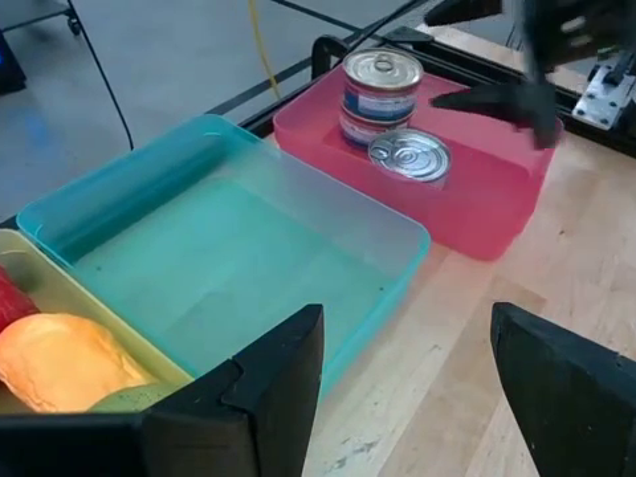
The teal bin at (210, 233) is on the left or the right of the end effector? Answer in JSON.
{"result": "left"}
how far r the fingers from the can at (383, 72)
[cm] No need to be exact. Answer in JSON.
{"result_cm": 40}
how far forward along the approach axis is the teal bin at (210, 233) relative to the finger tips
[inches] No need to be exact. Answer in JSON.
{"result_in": 11}
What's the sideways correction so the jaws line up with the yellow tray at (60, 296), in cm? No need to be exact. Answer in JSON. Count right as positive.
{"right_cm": -22}
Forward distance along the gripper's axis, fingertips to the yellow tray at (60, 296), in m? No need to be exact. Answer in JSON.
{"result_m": 0.16}
